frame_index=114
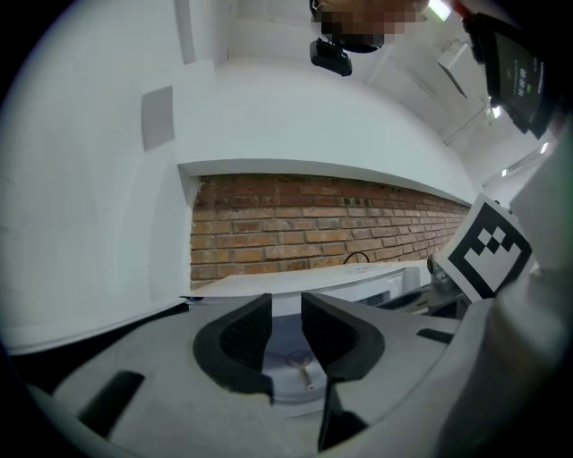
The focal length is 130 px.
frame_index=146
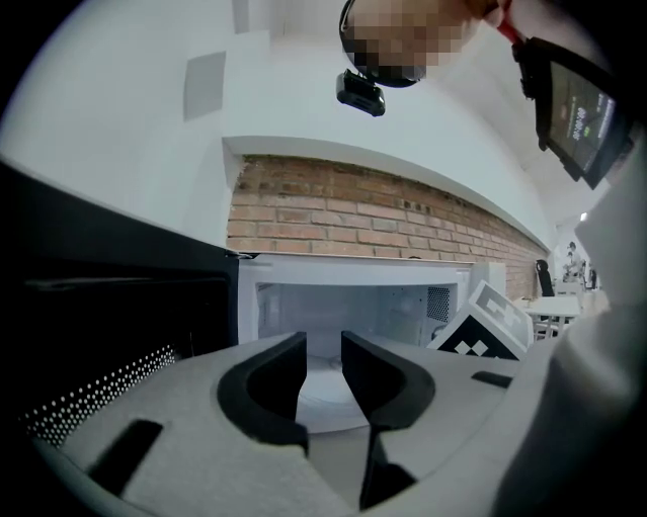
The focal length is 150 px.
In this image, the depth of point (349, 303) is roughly 428 mm.
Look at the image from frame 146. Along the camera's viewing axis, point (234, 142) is 396 mm out.
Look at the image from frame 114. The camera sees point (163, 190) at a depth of 336 mm.
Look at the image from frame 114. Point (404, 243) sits 668 mm from the camera.
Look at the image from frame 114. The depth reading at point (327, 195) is 647 mm.
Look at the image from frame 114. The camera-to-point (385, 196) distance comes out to 733 mm.
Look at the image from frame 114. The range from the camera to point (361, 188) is 706 mm.
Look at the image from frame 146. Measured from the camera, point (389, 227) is 596 mm away.
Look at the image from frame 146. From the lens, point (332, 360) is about 292 mm away.
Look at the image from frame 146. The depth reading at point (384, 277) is 166 mm.
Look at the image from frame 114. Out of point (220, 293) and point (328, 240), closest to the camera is point (220, 293).
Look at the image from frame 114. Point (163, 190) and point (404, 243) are 1179 mm apart.
